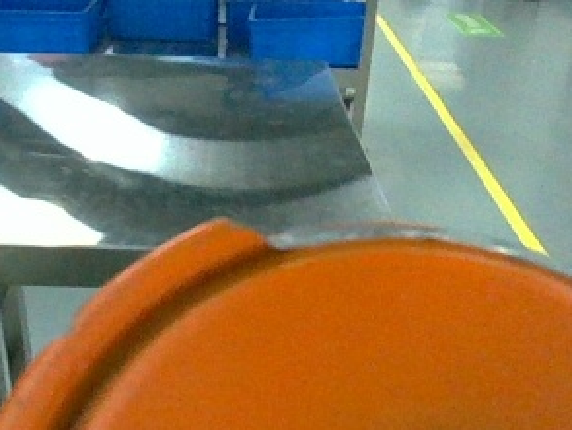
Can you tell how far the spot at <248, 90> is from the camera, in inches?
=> 40.6 in.
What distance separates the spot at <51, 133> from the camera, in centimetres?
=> 84.8 cm.
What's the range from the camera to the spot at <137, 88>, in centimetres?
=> 101.6 cm.
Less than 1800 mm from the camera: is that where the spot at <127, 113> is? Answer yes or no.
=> Yes.
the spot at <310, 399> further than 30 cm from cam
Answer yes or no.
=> No.
